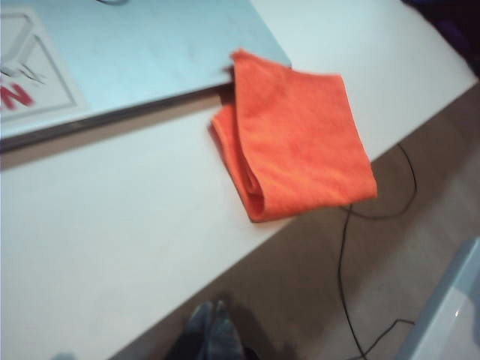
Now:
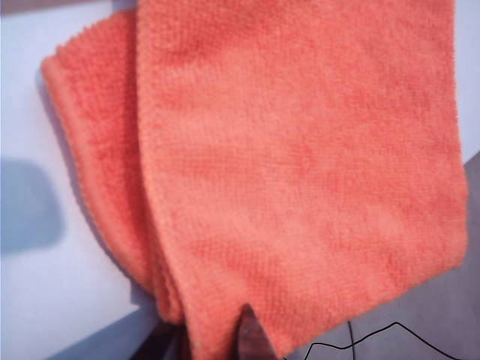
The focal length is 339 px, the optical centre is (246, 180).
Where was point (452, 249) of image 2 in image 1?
[369, 184]
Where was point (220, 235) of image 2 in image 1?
[271, 167]
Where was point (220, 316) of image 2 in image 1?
[277, 189]
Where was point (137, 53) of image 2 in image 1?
[236, 115]
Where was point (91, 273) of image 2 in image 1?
[231, 184]
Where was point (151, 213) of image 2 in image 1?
[248, 160]
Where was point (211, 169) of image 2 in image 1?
[263, 148]
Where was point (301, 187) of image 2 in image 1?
[295, 157]
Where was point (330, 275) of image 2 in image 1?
[314, 186]
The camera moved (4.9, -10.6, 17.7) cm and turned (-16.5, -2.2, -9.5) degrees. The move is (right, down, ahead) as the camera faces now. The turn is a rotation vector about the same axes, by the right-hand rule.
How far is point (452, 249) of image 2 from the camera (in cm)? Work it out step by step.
Match in image 1: (369, 184)
Lens distortion: small
Without the rotation = (369, 184) rotated by (16.5, 2.2, 9.5) degrees = (394, 107)
Shift in y = 107 - 249 = -142 px
Pixels from centre = 107 - 180 = -73 px
Depth = (focal length * move down - pixels from centre * move ahead) / shift = (339 * (-10.6) - (-73) * 17.7) / (-142) = (-3593.4 - (-1292.1)) / (-142) = -2301.3 / (-142) = 16.2 cm
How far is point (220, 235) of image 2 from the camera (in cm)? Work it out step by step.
Match in image 1: (271, 167)
Lens distortion: small
Without the rotation = (271, 167) rotated by (16.5, 2.2, 9.5) degrees = (296, 71)
Shift in y = 71 - 235 = -164 px
Pixels from centre = 71 - 180 = -109 px
Depth = (focal length * move down - pixels from centre * move ahead) / shift = (339 * (-10.6) - (-109) * 17.7) / (-164) = (-3593.4 - (-1929.3)) / (-164) = -1664.1 / (-164) = 10.1 cm
